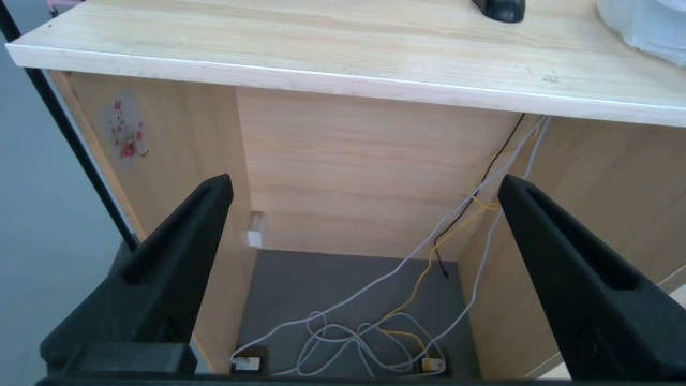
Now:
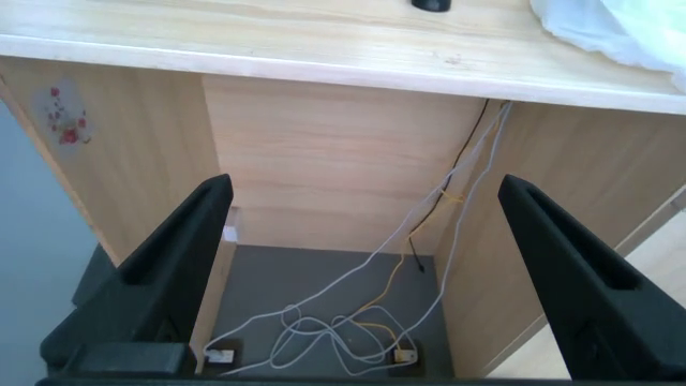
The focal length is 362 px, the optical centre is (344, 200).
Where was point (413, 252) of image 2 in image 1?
[438, 258]
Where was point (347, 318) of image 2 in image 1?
[373, 326]
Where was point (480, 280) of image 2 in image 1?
[514, 289]
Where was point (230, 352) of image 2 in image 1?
[257, 359]
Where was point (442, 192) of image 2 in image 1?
[473, 199]
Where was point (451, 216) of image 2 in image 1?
[479, 222]
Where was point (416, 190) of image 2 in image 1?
[445, 196]
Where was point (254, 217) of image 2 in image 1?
[279, 222]
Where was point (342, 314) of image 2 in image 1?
[368, 321]
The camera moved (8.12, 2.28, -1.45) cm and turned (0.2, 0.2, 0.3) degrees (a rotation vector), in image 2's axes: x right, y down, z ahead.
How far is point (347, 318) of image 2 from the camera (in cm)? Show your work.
Same point in image 1: (373, 326)
Lens distortion: small
Without the rotation = (373, 326) rotated by (-0.2, -0.2, -0.3) degrees = (372, 327)
Disparity in x = 372 - 347 = 25 px
Pixels from centre = 372 - 344 = 28 px
Depth = (focal length * move right - pixels from centre * move ahead) / disparity = (362 * 8.12 - 28 * (-1.45)) / 25 = (2939.44 - (-40.6)) / 25 = 2980.04 / 25 = 119.2 cm
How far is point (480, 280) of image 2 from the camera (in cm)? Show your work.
Same point in image 1: (514, 289)
Lens distortion: small
Without the rotation = (514, 289) rotated by (-0.2, -0.2, -0.3) degrees = (513, 289)
Disparity in x = 513 - 480 = 33 px
Pixels from centre = 513 - 344 = 169 px
Depth = (focal length * move right - pixels from centre * move ahead) / disparity = (362 * 8.12 - 169 * (-1.45)) / 33 = (2939.44 - (-245.05)) / 33 = 3184.49 / 33 = 96.5 cm
